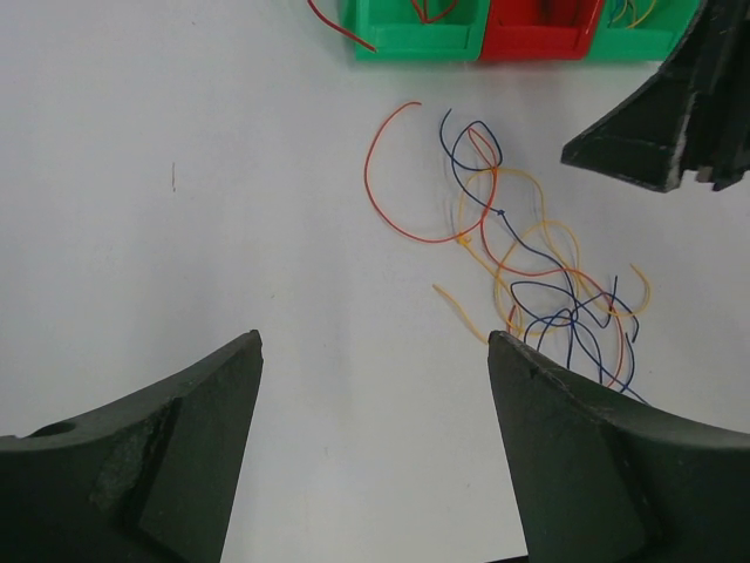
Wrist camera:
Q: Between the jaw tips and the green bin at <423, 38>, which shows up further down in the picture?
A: the jaw tips
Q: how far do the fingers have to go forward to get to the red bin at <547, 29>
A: about 38.0 cm
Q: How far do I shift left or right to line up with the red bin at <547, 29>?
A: right by 16.4 cm
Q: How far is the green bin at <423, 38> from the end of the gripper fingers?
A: about 35.2 cm
